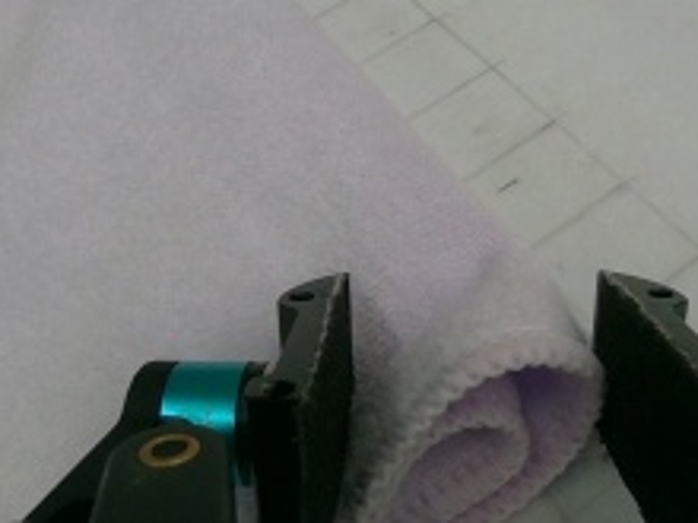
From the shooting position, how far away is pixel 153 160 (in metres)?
0.142

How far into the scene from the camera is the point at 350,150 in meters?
0.125

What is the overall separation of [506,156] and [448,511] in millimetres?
69

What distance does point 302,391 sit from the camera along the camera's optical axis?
68mm

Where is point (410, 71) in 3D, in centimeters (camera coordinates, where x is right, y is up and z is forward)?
(1.3, 3.9, 14.4)

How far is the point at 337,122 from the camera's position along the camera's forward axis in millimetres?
131

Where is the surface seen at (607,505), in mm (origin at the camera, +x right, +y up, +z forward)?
(37, -35, 94)

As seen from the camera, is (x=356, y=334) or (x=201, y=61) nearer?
(x=356, y=334)

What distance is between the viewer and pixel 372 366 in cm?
9.6

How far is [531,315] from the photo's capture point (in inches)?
3.46

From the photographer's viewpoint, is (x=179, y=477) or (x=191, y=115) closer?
(x=179, y=477)

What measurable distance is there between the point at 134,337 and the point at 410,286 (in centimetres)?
4.7

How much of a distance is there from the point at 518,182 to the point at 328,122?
0.122 ft

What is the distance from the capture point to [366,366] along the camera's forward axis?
9.6 centimetres

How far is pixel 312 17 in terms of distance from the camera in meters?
0.158

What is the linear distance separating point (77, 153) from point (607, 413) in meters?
0.117

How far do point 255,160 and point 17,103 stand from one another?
0.218ft

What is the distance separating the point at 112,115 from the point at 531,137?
3.49 inches

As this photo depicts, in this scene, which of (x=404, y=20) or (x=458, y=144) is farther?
(x=404, y=20)

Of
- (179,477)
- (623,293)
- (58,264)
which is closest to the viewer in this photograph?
(179,477)

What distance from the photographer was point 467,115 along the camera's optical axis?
0.135 meters

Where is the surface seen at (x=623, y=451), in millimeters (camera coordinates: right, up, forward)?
(34, -24, 82)

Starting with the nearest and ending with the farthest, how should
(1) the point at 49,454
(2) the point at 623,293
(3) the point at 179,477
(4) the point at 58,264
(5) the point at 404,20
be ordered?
1. (3) the point at 179,477
2. (2) the point at 623,293
3. (1) the point at 49,454
4. (4) the point at 58,264
5. (5) the point at 404,20
